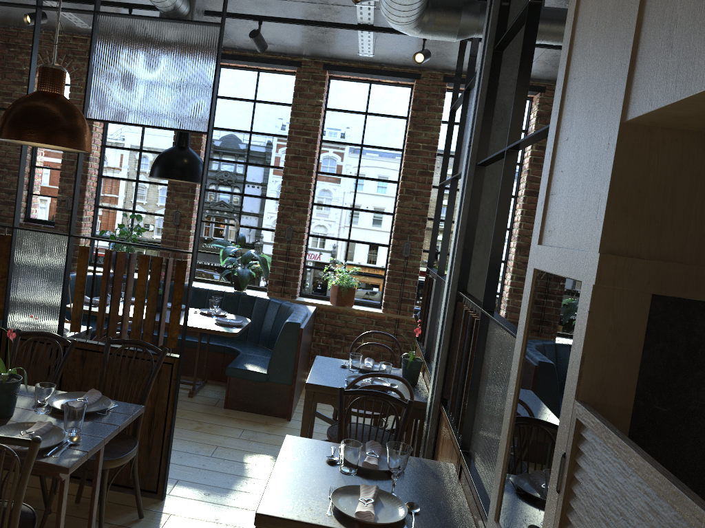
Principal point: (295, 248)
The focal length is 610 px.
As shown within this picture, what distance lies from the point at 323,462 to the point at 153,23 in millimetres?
2471

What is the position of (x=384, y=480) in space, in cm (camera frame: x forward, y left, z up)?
(237, -35, -91)

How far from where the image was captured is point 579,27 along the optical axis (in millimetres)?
1701

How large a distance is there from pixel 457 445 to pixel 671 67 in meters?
1.89

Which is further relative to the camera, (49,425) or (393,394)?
(393,394)

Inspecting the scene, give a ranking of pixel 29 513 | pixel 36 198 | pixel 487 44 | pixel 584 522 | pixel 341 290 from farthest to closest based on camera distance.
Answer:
1. pixel 36 198
2. pixel 341 290
3. pixel 487 44
4. pixel 29 513
5. pixel 584 522

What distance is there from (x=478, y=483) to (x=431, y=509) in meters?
0.20

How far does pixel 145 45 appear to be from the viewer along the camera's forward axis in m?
3.37

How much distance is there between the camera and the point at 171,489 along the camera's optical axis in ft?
11.8

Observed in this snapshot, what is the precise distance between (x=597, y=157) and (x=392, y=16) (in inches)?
92.0

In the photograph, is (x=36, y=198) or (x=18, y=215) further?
(x=36, y=198)

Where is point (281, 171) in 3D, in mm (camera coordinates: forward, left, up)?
(6598, 143, 837)

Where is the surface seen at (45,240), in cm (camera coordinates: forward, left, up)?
(349, 143, 5)

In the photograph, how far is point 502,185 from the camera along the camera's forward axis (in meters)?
2.45

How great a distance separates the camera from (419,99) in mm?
6105

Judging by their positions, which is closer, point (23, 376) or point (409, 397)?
point (23, 376)

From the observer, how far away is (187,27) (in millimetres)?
3338

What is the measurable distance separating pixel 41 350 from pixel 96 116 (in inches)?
52.0

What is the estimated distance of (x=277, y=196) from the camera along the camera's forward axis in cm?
661

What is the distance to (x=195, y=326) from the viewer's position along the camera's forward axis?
5085 millimetres

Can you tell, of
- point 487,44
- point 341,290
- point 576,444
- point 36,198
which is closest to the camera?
point 576,444

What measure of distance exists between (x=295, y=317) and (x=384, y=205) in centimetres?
190

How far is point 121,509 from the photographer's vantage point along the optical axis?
329 centimetres
